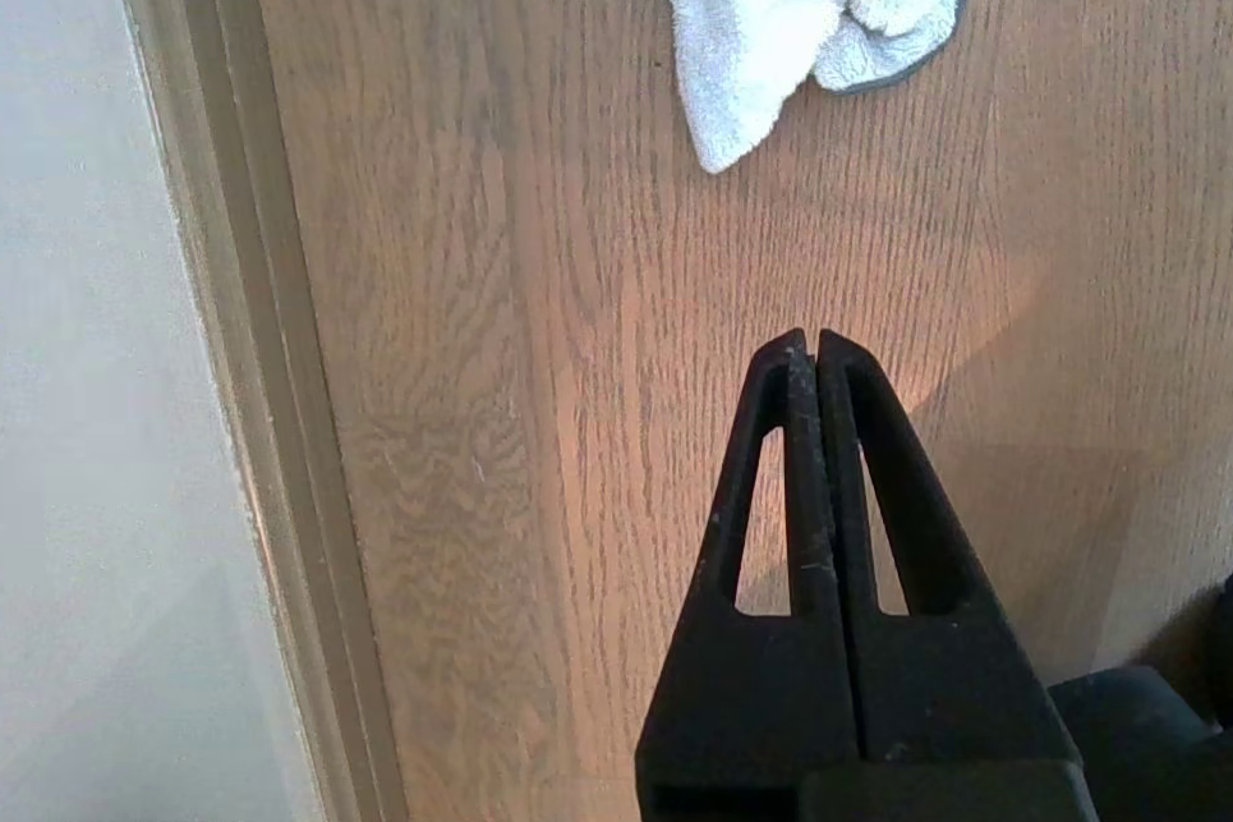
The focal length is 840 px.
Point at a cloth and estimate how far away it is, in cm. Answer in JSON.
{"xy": [810, 28], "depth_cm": 36.2}
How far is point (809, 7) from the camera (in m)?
0.354
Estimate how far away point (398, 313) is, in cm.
47.6
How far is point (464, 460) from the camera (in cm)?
51.6
